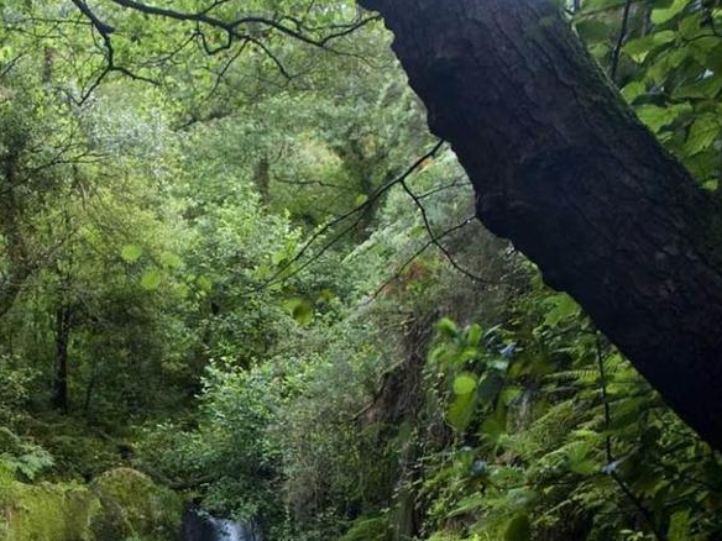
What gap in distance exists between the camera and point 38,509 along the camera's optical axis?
9591 mm

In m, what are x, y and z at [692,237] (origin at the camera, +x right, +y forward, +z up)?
(0.51, 1.44, 0.05)

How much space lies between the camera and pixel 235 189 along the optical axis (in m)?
15.9

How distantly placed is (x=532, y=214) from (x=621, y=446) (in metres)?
0.97

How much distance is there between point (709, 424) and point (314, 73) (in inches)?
216

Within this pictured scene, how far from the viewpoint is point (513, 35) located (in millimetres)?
1497

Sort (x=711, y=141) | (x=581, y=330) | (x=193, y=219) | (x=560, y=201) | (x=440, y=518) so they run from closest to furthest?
1. (x=560, y=201)
2. (x=711, y=141)
3. (x=581, y=330)
4. (x=440, y=518)
5. (x=193, y=219)

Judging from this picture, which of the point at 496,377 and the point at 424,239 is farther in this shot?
the point at 424,239

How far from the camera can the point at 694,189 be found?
1492 mm

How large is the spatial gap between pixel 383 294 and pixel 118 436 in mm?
7497

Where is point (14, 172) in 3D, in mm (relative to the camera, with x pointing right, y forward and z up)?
(-4134, 10425, 1174)

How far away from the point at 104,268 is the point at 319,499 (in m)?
5.21

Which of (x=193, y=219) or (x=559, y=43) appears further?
(x=193, y=219)

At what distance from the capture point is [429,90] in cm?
154

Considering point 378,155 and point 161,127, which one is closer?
point 161,127

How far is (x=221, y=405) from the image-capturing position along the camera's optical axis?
10.3 metres

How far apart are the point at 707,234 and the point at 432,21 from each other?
56 cm

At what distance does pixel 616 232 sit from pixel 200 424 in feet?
36.3

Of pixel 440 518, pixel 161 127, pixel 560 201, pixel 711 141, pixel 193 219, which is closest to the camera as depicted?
pixel 560 201

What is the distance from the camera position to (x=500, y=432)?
168cm

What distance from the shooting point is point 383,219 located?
995 cm

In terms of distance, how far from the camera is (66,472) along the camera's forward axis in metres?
11.5

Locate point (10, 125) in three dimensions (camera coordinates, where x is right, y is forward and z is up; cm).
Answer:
(-406, 1013, 169)
